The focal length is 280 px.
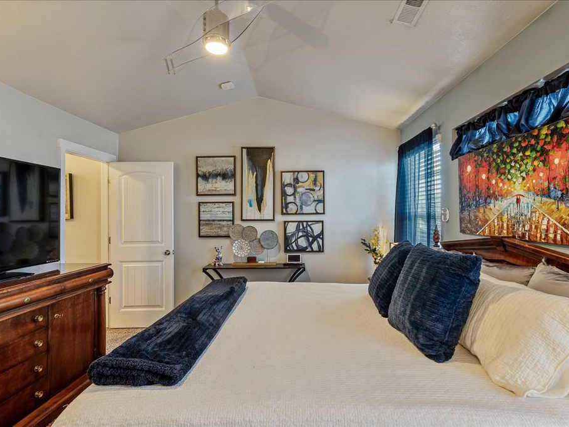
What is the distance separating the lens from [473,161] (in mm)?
2072

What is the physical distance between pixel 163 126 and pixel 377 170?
2.79 m

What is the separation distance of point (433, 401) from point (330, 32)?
7.01ft

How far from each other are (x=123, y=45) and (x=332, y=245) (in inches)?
112

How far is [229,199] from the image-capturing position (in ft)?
11.8

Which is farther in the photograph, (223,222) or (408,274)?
(223,222)

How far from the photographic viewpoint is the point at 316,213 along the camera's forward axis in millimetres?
3580

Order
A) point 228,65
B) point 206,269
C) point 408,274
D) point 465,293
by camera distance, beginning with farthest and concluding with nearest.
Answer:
point 206,269 → point 228,65 → point 408,274 → point 465,293

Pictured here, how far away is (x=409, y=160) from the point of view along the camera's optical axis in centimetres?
316

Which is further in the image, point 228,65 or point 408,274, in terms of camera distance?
point 228,65

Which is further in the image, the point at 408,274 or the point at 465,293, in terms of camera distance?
the point at 408,274

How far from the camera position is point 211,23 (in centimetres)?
165

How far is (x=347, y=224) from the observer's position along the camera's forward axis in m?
3.60

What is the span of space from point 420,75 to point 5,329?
3.19 m

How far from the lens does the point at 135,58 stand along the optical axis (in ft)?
7.49

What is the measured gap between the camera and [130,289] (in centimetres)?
342

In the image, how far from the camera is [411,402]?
2.92 ft

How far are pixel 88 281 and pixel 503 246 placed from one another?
2.81 m

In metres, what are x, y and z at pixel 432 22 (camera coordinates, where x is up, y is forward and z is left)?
(1.11, 1.64, -0.86)

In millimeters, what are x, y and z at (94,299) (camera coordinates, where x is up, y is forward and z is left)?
(-683, 2257, 1502)

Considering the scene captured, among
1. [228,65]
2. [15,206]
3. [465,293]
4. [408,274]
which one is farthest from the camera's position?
[228,65]

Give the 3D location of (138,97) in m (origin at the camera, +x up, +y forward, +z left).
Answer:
(1.18, 2.91, 1.48)

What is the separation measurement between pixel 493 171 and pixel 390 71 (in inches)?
42.9
